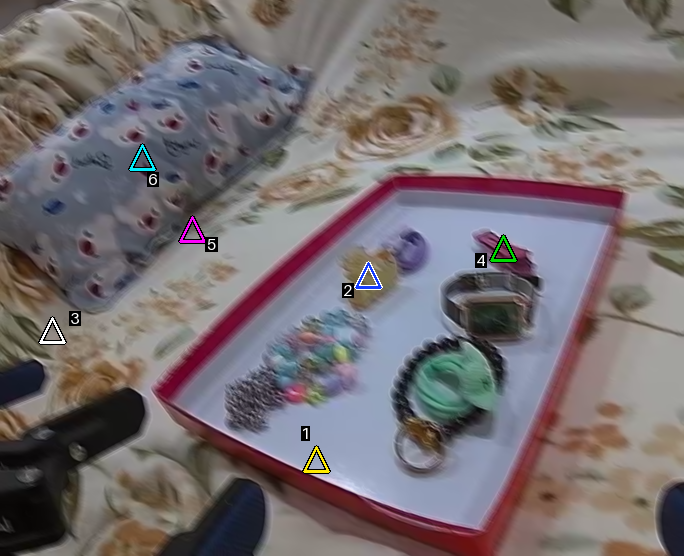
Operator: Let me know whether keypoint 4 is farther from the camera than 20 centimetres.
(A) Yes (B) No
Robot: A
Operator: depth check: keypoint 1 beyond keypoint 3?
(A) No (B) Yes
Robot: A
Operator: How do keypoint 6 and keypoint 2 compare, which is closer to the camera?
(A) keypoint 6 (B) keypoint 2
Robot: B
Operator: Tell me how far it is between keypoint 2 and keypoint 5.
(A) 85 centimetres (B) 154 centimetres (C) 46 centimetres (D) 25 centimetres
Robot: C
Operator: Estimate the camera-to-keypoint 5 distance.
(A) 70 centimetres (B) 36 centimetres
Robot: A
